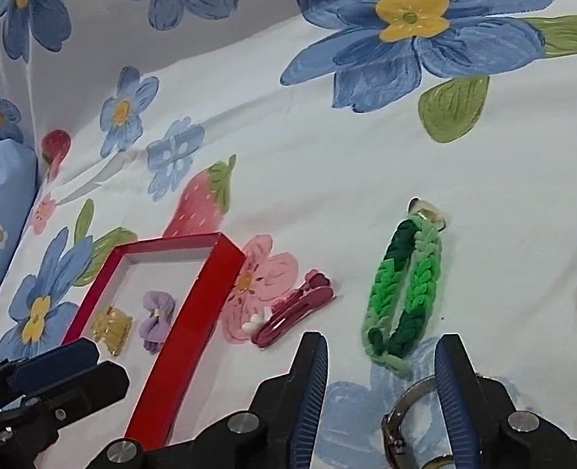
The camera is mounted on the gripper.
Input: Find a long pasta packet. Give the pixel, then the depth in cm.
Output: I'd need a view that shows the long pasta packet, and this one doesn't.
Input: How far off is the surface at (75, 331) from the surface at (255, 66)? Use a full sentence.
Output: The segment joining the surface at (255, 66) and the surface at (75, 331) has a length of 35.4 centimeters.
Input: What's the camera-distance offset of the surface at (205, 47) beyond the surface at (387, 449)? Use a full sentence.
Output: Taking the surface at (387, 449) as the reference, the surface at (205, 47) is farther away by 32.7 centimeters.
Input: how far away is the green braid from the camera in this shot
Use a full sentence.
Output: Measured from the camera, the green braid is 20.8 centimeters away.
